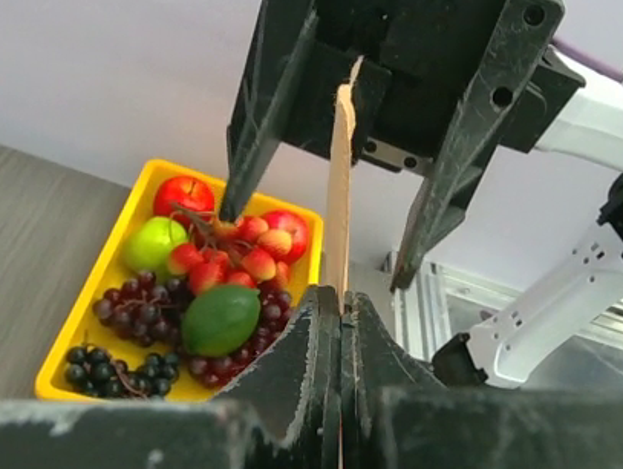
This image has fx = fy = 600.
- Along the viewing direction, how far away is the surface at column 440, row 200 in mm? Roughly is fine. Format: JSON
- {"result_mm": 210}
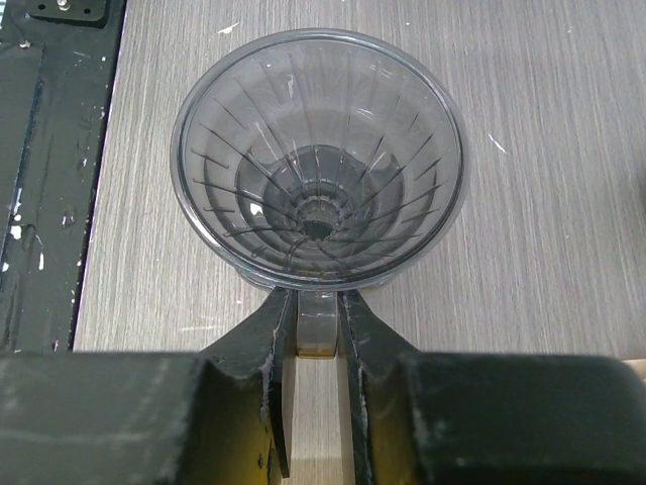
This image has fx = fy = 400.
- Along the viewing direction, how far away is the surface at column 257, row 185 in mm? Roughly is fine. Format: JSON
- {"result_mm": 177}
